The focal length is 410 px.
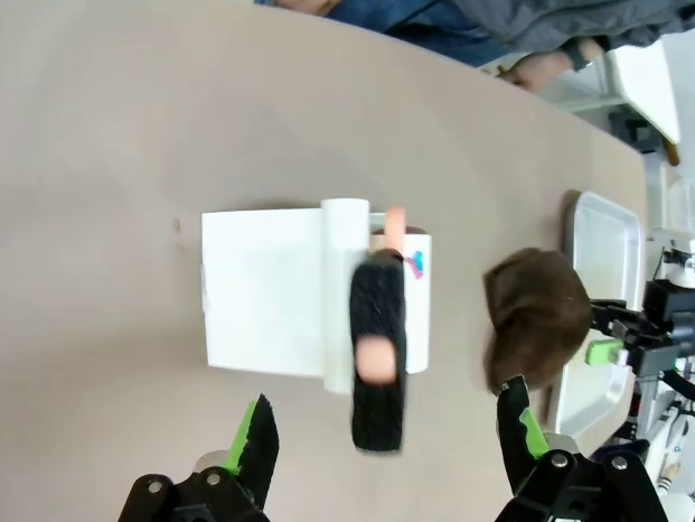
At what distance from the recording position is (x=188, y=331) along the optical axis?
9.88 inches

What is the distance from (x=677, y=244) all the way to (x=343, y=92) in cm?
38.3

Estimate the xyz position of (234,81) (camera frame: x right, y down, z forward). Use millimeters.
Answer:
(-78, -125, 257)

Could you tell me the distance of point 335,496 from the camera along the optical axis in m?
0.318

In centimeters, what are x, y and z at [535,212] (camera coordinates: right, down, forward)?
(22.4, -5.9, 44.9)

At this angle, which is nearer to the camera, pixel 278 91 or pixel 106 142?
pixel 106 142

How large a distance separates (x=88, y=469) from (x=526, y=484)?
27.0 centimetres

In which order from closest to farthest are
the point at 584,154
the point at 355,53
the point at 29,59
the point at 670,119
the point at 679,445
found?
1. the point at 29,59
2. the point at 355,53
3. the point at 584,154
4. the point at 670,119
5. the point at 679,445

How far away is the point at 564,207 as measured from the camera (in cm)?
48.9

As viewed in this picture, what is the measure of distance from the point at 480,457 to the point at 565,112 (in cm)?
47.2

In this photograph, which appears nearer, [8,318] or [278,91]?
[8,318]

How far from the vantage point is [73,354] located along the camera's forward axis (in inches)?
8.26

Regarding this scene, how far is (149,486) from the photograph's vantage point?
0.086 meters

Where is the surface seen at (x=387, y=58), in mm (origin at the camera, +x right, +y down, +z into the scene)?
(35, -176, 324)

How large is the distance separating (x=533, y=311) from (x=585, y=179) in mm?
269

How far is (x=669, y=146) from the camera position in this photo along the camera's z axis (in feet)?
7.806

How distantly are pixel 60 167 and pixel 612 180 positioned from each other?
2.443 feet

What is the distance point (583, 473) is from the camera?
3.27 inches

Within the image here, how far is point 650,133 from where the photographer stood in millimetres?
2458

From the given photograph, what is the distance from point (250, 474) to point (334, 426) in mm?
225

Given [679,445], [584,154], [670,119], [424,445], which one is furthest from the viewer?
[679,445]

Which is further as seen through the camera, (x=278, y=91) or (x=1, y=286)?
(x=278, y=91)

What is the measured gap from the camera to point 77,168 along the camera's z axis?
20.7 centimetres
